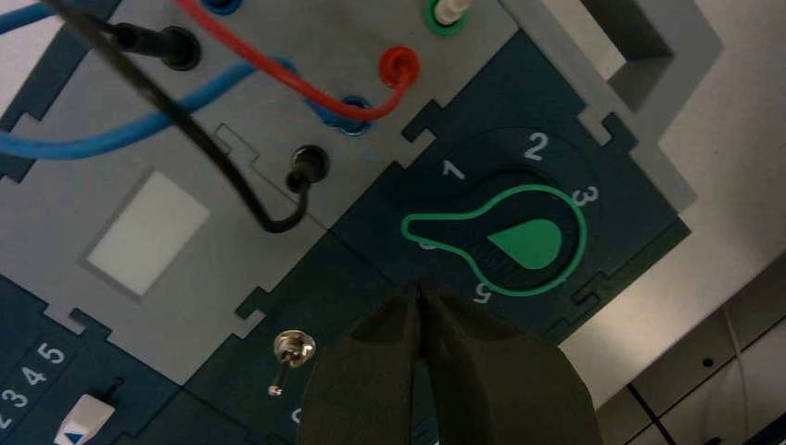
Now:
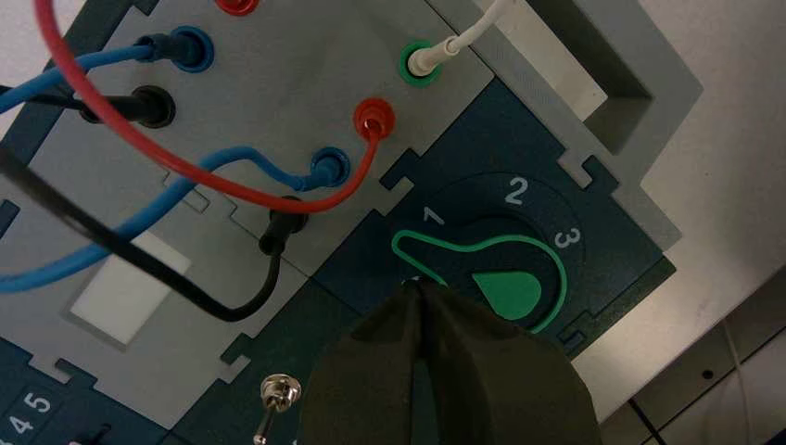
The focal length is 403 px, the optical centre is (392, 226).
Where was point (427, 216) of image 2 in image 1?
[447, 170]
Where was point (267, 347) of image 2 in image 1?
[282, 303]
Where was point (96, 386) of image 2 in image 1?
[111, 338]
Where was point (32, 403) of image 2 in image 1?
[46, 354]
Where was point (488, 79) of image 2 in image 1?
[512, 31]
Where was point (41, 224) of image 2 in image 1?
[61, 168]
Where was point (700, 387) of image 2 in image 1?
[700, 375]
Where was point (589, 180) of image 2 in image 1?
[608, 137]
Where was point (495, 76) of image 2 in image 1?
[519, 28]
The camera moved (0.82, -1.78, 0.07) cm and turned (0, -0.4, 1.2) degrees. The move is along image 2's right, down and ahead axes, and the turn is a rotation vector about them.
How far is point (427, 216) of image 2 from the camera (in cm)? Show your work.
Same point in image 1: (447, 170)
Lens distortion: small
Without the rotation = (447, 170) rotated by (0, 0.4, -1.2) degrees = (449, 169)
Shift in y = 169 - 216 = -47 px
Pixels from centre = 169 - 226 = -57 px
Depth = (focal length * move down - pixels from centre * move ahead) / shift = (403 * (-1.78) - (-57) * 0.07) / (-47) = (-717.34 - (-3.99)) / (-47) = -713.35 / (-47) = 15.2 cm
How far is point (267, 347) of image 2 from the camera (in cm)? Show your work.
Same point in image 1: (282, 303)
Lens distortion: small
Without the rotation = (282, 303) rotated by (0, 0.4, -1.2) degrees = (287, 305)
Shift in y = 305 - 347 = -42 px
Pixels from centre = 305 - 226 = 79 px
Depth = (focal length * move down - pixels from centre * move ahead) / shift = (403 * (-1.78) - 79 * 0.07) / (-42) = (-717.34 - 5.53) / (-42) = -722.87 / (-42) = 17.2 cm
